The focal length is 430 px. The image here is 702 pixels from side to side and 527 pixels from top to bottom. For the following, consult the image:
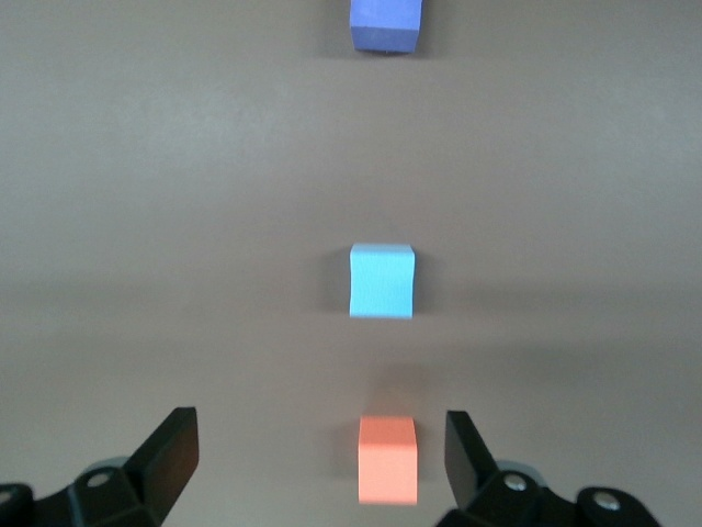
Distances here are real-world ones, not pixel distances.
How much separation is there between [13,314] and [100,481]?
0.503 m

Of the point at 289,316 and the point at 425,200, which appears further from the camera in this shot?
the point at 289,316

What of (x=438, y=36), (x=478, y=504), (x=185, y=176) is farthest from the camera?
(x=185, y=176)

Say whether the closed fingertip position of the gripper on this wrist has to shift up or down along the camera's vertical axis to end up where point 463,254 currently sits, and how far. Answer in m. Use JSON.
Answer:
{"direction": "up", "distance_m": 0.071}

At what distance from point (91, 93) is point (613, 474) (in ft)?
2.335

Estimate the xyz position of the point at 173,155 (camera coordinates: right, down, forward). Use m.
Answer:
(-0.190, -0.116, 0.445)

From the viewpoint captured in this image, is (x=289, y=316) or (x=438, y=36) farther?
(x=289, y=316)

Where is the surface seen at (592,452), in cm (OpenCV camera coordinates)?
(27.3, 21.4, 48.1)

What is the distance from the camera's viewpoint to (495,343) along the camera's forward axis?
1.521ft

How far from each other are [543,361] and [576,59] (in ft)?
1.023

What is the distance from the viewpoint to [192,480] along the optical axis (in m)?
0.512

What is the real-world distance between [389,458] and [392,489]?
0.115 feet

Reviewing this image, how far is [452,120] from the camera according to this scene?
42.6 cm

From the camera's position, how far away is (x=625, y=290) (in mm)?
447

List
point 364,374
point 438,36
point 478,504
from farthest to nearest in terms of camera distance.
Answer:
point 364,374
point 438,36
point 478,504

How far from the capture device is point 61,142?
44.8 centimetres

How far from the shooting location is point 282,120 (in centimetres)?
43.4

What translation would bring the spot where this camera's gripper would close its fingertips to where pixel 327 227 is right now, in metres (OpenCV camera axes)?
(-0.017, -0.099, 0.287)

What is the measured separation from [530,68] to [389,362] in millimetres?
336

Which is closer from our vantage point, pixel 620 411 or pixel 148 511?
pixel 148 511

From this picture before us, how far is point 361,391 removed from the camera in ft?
1.578

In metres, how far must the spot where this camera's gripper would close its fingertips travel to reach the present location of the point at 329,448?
0.366

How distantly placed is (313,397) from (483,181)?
0.990 feet

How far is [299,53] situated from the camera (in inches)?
16.62

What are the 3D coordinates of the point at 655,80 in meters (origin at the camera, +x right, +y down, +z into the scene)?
(0.295, -0.180, 0.411)

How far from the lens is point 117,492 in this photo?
4.02 inches

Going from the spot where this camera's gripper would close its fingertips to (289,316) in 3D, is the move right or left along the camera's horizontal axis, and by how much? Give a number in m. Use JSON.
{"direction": "left", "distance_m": 0.061}
